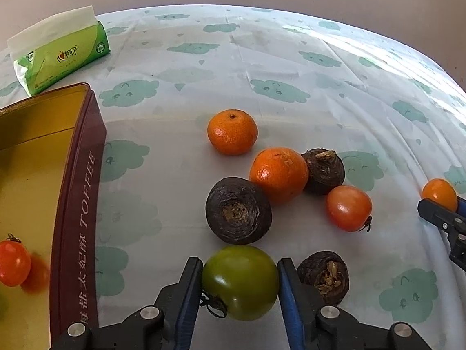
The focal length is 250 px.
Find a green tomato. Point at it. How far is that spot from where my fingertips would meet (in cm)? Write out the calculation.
Where the fingertips would meet: at (239, 266), depth ≈ 13.1 cm
Green tomato: at (240, 275), depth ≈ 10.2 cm
Forward = object depth - fingertip depth = 10.2 - 13.1 = -2.9 cm
Right of the fingertips ≈ 0.1 cm
Down from the fingertips ≈ -0.3 cm
Distance = sqrt(forward^2 + right^2 + down^2) = sqrt((-2.9)^2 + 0.1^2 + (-0.3)^2) = 2.9 cm
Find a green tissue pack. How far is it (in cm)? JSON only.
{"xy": [61, 43], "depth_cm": 21.4}
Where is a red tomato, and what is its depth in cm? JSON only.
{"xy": [349, 207], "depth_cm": 15.3}
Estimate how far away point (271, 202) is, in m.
0.160
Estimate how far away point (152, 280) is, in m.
0.141
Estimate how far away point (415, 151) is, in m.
0.236
